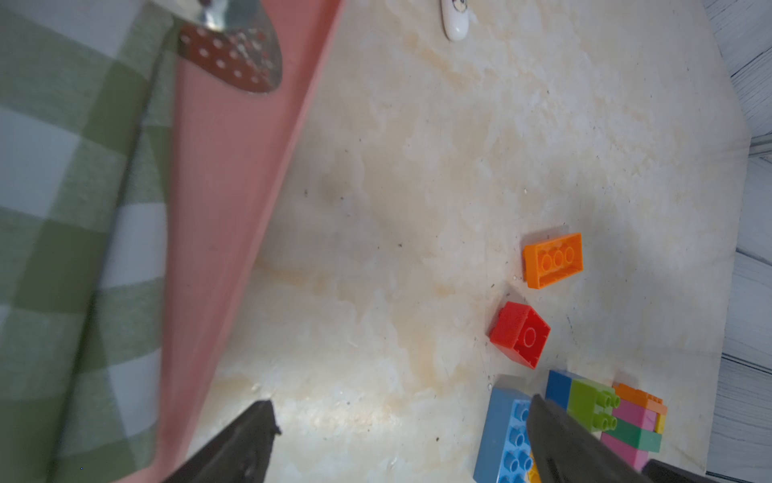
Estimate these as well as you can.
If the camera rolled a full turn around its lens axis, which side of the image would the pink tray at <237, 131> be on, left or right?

left

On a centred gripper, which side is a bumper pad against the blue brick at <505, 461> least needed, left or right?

left

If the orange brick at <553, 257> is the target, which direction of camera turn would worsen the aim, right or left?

left

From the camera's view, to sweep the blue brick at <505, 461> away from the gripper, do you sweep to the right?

yes

